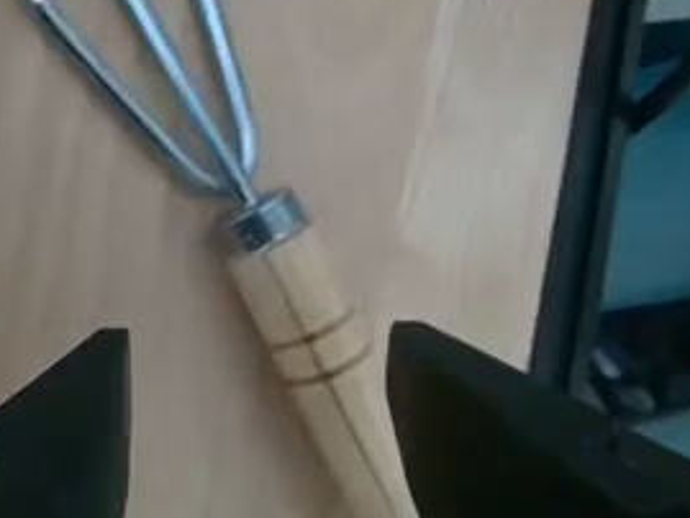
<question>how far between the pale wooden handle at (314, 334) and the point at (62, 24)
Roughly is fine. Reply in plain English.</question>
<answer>Between the pale wooden handle at (314, 334) and the point at (62, 24), the distance is 65 mm.</answer>
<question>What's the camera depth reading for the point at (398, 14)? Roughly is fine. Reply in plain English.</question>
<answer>Looking through the camera, the point at (398, 14) is about 171 mm away.</answer>
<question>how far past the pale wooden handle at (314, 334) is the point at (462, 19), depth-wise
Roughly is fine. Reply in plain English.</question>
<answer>The range offset of the point at (462, 19) beyond the pale wooden handle at (314, 334) is 41 mm.</answer>
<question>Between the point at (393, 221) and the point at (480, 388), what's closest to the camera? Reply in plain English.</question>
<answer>From the camera's viewpoint, the closer of the point at (393, 221) and the point at (480, 388) is the point at (480, 388).</answer>
